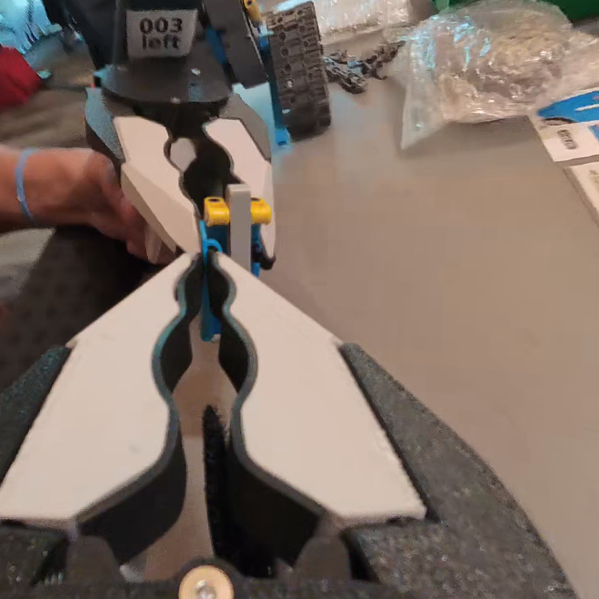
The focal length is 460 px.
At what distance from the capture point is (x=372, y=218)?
0.325 metres

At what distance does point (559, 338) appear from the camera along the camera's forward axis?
24.6 cm

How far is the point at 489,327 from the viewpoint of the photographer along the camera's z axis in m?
0.256

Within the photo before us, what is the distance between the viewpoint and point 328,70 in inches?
18.08

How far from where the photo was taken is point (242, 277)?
0.385 ft

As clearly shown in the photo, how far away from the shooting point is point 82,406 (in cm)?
7.5

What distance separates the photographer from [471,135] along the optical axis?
0.359 m

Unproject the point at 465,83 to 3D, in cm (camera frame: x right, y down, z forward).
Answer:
(10.8, -14.7, 34.0)

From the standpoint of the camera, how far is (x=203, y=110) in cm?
24.6

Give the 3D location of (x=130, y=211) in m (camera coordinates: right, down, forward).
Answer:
(-0.104, -0.053, 0.261)

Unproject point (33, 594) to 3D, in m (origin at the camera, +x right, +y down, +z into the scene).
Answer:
(-0.030, 0.033, 0.046)

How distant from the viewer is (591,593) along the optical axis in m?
0.180
